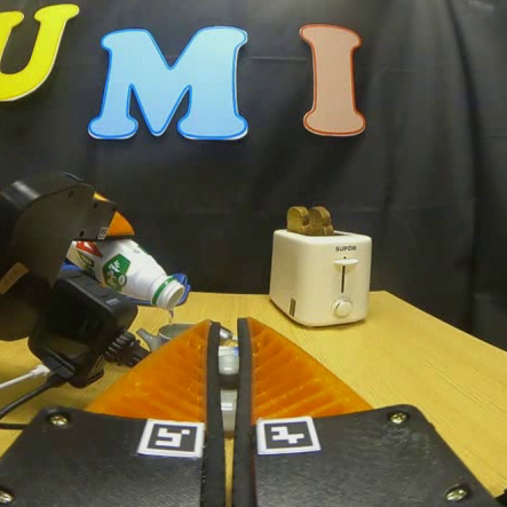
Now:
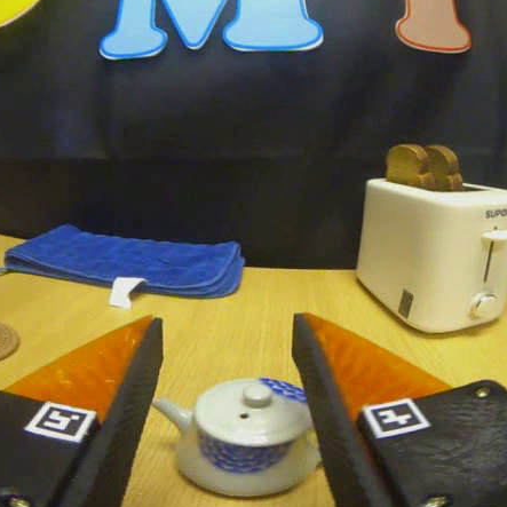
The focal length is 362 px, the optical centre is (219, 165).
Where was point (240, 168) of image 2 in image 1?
[187, 220]
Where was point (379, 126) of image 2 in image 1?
[292, 191]
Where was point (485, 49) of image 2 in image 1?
[378, 129]
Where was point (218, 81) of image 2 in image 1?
[172, 160]
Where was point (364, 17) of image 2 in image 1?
[282, 109]
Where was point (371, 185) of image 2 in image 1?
[276, 233]
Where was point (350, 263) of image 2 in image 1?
[266, 284]
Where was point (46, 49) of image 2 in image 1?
[44, 121]
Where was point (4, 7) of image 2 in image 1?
[12, 83]
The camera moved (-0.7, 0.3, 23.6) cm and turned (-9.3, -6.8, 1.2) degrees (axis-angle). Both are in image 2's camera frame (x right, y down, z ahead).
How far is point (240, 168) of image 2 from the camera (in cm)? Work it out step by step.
Match in image 1: (187, 220)
Lens distortion: too large to triangulate
Estimated depth: about 55.5 cm
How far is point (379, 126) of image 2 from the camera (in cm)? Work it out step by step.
Match in image 1: (292, 191)
Lens distortion: too large to triangulate
Estimated depth: about 51.9 cm
